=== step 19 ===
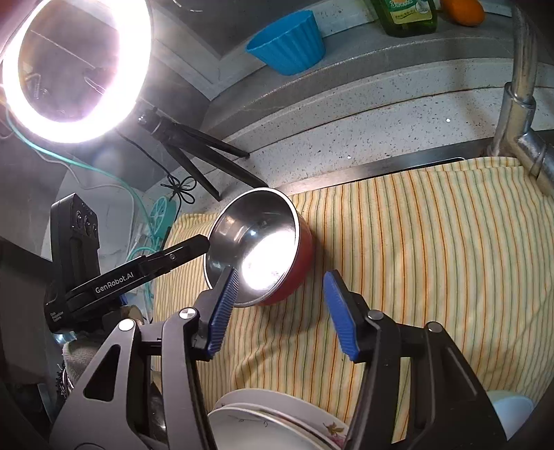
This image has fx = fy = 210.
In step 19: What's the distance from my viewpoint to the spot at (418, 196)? Estimated at 6.4in.
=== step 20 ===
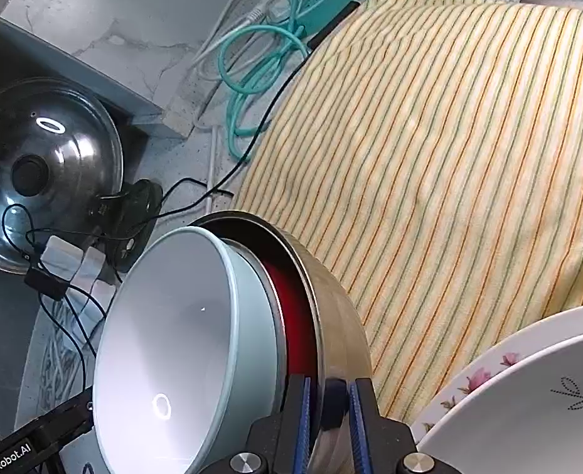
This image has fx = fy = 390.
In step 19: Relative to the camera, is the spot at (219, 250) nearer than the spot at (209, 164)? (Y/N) Y.
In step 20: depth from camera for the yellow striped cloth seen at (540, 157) Somewhere near 6.5in.
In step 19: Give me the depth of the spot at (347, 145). The depth is 10.5in.
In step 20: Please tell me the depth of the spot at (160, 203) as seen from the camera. The spot at (160, 203) sits about 19.0in away.
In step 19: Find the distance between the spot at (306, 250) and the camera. It's 6.6in away.
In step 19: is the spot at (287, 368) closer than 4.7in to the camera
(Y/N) N.
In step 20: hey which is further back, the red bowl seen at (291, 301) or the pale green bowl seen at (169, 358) My answer is the pale green bowl.
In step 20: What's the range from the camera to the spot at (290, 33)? 14.5in from the camera.
